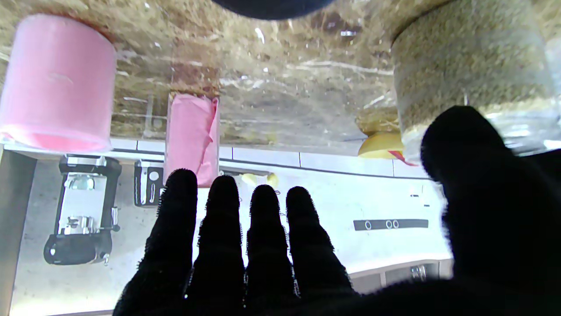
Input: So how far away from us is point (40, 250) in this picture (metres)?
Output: 0.469 m
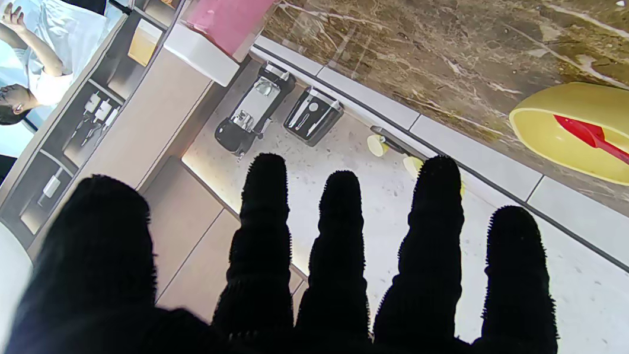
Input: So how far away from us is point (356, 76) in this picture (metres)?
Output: 0.534 m
